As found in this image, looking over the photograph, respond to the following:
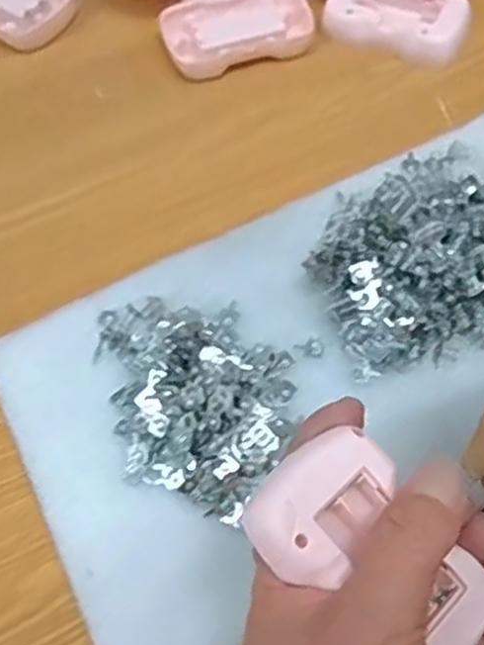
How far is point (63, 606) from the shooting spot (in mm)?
320

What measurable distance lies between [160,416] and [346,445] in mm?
119

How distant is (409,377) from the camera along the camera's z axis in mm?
344

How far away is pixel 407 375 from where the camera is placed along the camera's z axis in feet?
1.129

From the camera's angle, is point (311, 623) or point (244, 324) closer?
point (311, 623)

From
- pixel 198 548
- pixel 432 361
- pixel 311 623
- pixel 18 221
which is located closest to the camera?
pixel 311 623

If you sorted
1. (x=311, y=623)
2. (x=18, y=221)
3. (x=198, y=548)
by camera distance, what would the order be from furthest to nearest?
1. (x=18, y=221)
2. (x=198, y=548)
3. (x=311, y=623)

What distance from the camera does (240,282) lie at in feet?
1.272

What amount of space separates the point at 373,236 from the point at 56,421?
170mm

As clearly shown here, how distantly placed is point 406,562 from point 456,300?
0.554 feet

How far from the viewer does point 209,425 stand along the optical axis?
0.332 metres

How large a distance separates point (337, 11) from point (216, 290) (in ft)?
0.698

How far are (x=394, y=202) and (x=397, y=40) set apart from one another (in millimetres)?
150

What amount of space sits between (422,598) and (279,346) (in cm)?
17.3

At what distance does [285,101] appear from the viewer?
47.1cm

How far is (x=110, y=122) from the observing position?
47.7 cm

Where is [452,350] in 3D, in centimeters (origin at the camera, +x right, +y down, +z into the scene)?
(9.9, 1.3, 35.0)

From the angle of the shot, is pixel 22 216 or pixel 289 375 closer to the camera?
pixel 289 375

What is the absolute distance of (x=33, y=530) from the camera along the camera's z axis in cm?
34.0

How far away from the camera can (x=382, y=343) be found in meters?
0.348

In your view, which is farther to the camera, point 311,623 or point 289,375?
point 289,375

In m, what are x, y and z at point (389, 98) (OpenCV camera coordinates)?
(0.089, -0.132, 0.462)

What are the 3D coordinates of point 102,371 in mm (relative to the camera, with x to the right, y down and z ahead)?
(-65, 24, 362)
